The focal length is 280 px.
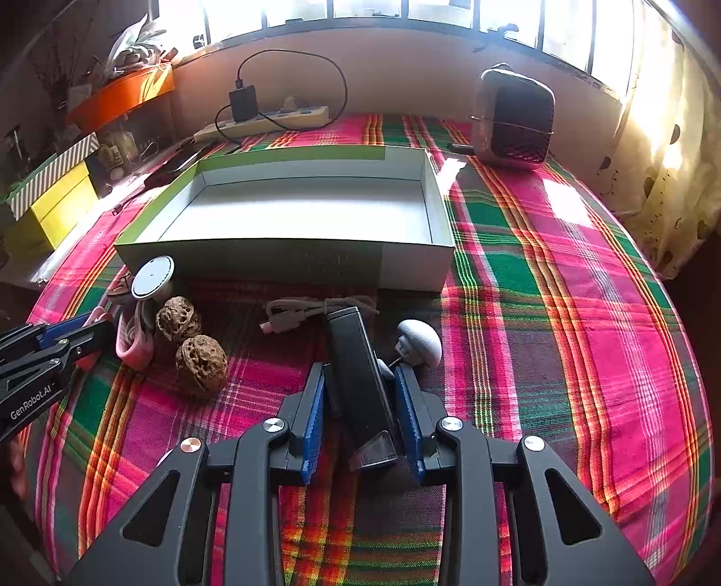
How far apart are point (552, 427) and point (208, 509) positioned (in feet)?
0.487

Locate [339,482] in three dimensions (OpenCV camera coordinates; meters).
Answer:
(-0.008, 0.075, 0.098)

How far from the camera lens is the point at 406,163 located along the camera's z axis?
235 millimetres

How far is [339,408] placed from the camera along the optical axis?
9.8cm

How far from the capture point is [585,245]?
19.9cm

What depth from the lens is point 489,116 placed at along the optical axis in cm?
24.6

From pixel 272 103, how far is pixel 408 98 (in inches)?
11.07

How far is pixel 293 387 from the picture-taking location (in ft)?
0.413

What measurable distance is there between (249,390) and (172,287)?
0.264 feet

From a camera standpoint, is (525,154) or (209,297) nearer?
(209,297)

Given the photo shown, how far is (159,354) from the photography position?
0.441ft

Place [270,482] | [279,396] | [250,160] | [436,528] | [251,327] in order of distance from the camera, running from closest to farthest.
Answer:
1. [270,482]
2. [436,528]
3. [279,396]
4. [251,327]
5. [250,160]

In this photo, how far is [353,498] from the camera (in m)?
0.093

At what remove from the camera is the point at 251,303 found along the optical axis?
0.519 feet

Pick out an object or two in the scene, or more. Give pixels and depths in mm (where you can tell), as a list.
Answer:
- heater (514, 121): 240 mm
- white cable (306, 311)
- grey mushroom-shaped knob (420, 342): 116 mm

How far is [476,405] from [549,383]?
1.89 inches

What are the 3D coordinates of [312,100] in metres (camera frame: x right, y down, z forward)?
(-0.094, -0.412, 0.450)

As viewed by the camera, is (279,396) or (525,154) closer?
(279,396)
